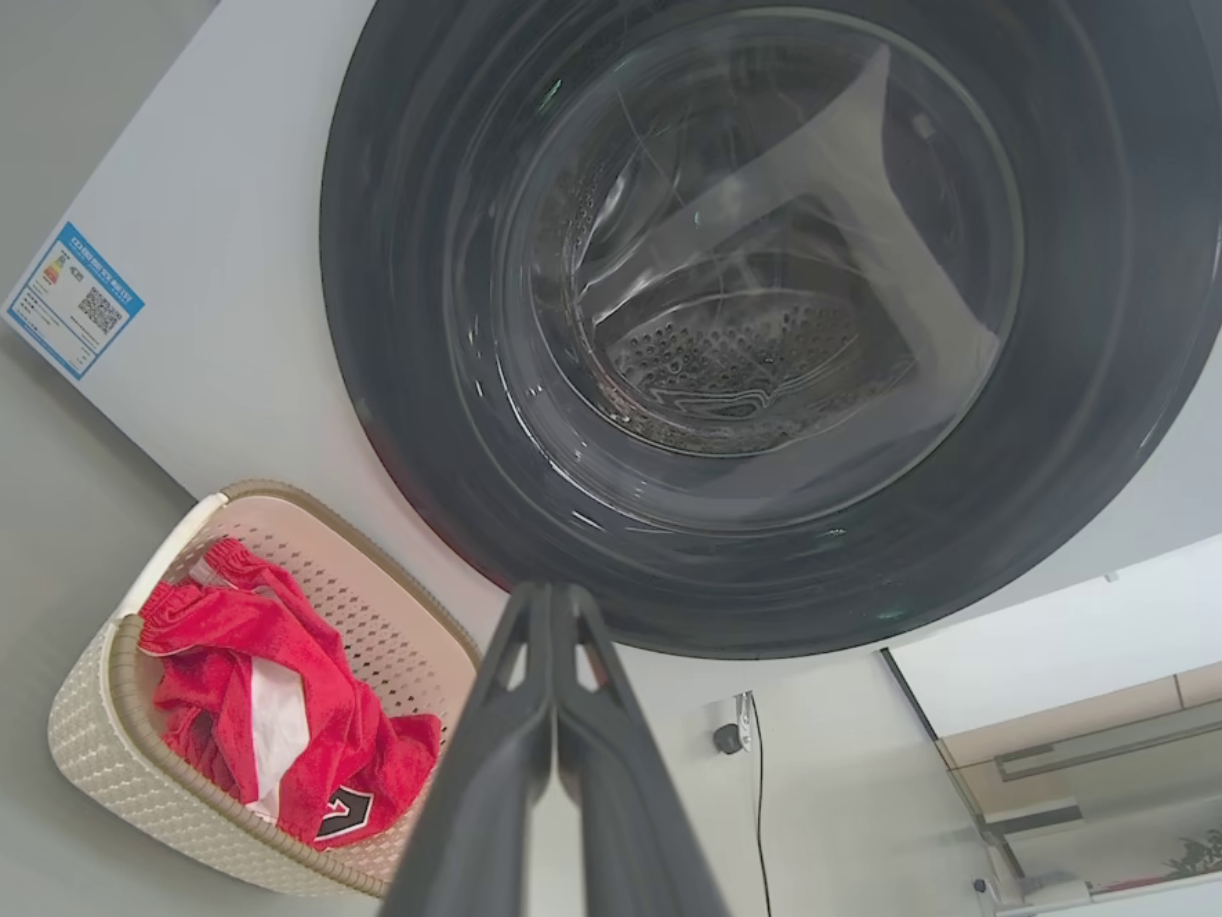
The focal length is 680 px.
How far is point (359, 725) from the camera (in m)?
0.434
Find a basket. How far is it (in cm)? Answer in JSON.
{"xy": [111, 758], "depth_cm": 30.5}
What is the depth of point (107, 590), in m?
0.449
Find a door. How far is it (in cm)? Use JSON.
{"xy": [430, 413], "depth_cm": 39.2}
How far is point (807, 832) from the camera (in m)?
1.353
